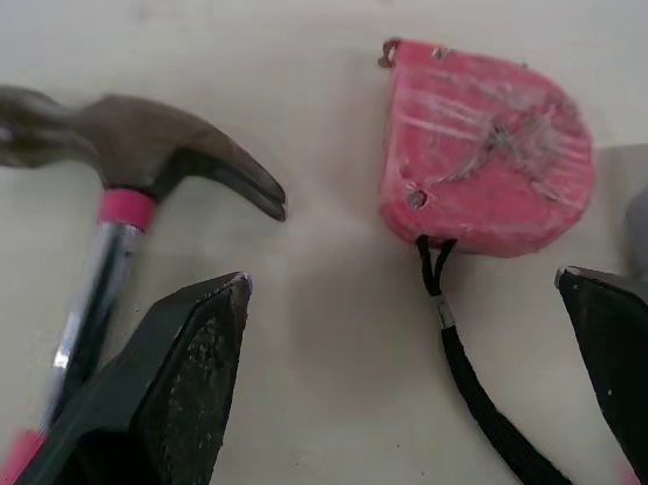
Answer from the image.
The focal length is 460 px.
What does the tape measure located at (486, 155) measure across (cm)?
It measures about 5.7 centimeters.

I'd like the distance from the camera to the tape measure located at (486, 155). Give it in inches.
Its depth is about 4.7 inches.

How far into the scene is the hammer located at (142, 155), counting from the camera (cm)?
Approximately 10.6 centimeters.

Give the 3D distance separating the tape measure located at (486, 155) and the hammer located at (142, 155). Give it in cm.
They're about 8.5 centimeters apart.

